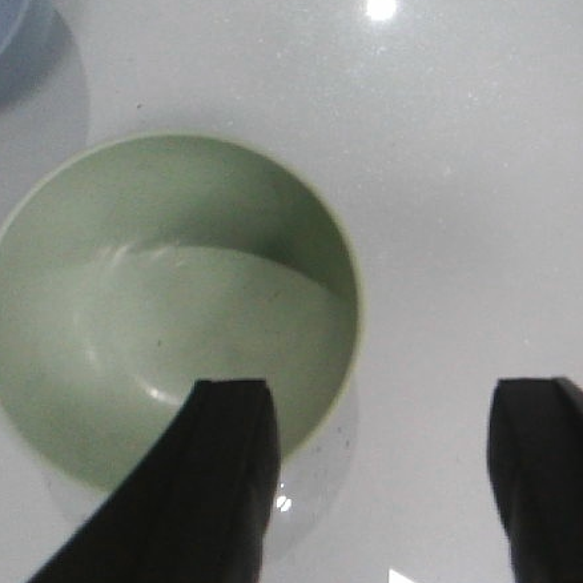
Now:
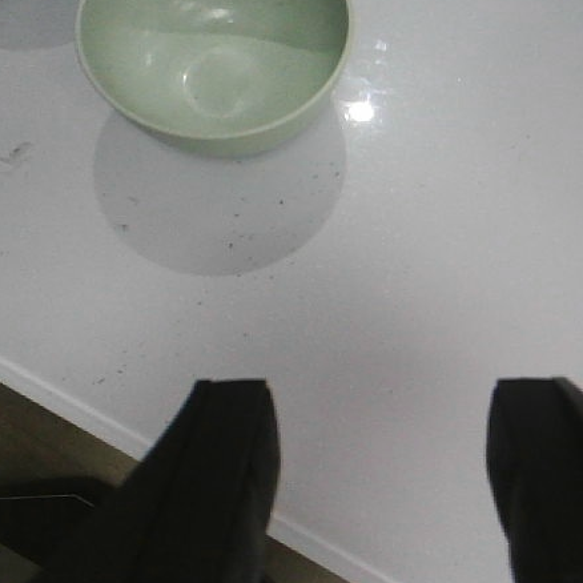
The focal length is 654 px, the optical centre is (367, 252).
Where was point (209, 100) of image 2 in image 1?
[175, 349]
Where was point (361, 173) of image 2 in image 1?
[382, 448]
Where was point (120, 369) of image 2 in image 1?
out of view
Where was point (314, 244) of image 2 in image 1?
[322, 560]
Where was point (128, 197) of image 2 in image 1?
[75, 499]
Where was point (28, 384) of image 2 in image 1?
out of view
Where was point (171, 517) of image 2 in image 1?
on the gripper
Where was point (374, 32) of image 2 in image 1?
[398, 222]
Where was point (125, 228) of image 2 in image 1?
hidden
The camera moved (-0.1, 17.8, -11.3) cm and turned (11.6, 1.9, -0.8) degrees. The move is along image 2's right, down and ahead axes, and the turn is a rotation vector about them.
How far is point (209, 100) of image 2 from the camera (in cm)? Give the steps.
Same point in image 1: (175, 349)
Lens distortion: small
Corrected for the turn = (175, 349) rotated by (-11.6, -1.9, 0.8) degrees = (138, 489)
Disparity in y = 489 - 100 = 389 px
Pixels from centre = 489 - 252 = 237 px
Depth = (focal length × move down - pixels from centre × move ahead) / disparity = (654 × 17.8 - 237 × (-11.3)) / 389 = (11641.2 - (-2678.1)) / 389 = 14319.3 / 389 = 36.8 cm
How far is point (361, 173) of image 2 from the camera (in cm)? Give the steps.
Same point in image 1: (382, 448)
Lens distortion: small
Corrected for the turn = (382, 448) rotated by (-11.6, -1.9, 0.8) degrees = (357, 604)
Disparity in y = 604 - 173 = 431 px
Pixels from centre = 604 - 252 = 352 px
Depth = (focal length × move down - pixels from centre × move ahead) / disparity = (654 × 17.8 - 352 × (-11.3)) / 431 = (11641.2 - (-3977.6)) / 431 = 15618.8 / 431 = 36.2 cm
